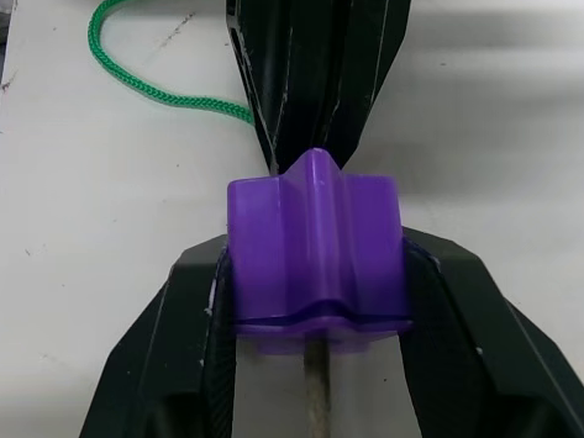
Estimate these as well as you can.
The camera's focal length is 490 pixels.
From this vantage point, how far off is the spot at 216,147?

12.0 cm

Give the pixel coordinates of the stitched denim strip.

not in the image

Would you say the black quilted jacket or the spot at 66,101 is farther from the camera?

not visible

